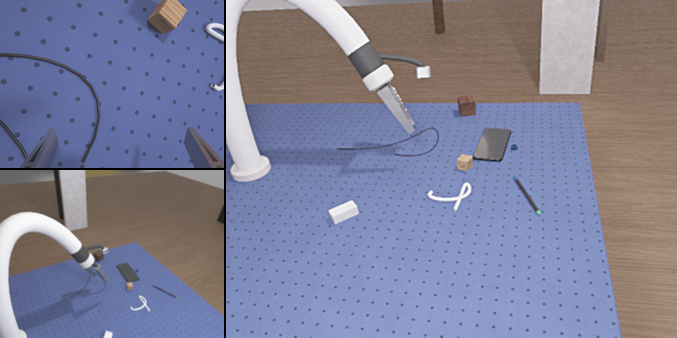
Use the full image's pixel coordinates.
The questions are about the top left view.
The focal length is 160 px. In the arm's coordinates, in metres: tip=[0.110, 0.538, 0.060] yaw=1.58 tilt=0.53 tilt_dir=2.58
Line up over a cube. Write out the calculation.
Cube: pixel (167, 15)
Spot straight below the gripper: (99, 112)
Error right in the image ≈ 0.072 m
Error up in the image ≈ 0.106 m
Image right, in the arm's axes = (cos(yaw), sin(yaw)) = (cos(1.58), sin(1.58)) = (-0.009, 1.000)
Image up, in the arm's axes = (-sin(yaw), cos(yaw)) = (-1.000, -0.009)
Move = error right · image right + error up · image up = 0.072 · (-0.009, 1.000) + 0.106 · (-1.000, -0.009) = (-0.107, 0.071) m
Goal = tip + move = (0.110, 0.538) + (-0.107, 0.071) = (0.003, 0.609) m
Length of the move = √((-0.107)² + 0.071²) = 0.128 m
Already lined up (within 0.02 m)? 0.128 ≥ 0.02, so no
